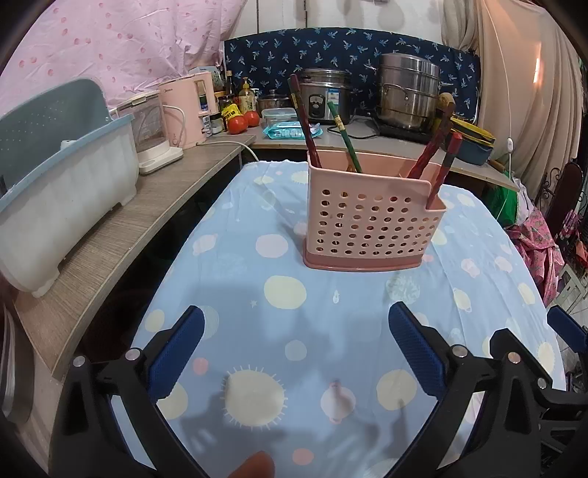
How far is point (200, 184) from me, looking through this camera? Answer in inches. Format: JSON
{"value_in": 17.4}
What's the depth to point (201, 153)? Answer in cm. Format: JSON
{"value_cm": 57.4}
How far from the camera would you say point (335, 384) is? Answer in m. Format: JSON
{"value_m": 0.192}
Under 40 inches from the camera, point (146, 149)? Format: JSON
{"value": true}
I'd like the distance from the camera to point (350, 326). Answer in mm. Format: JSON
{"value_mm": 243}
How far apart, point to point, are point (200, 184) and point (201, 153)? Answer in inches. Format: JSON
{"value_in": 7.7}
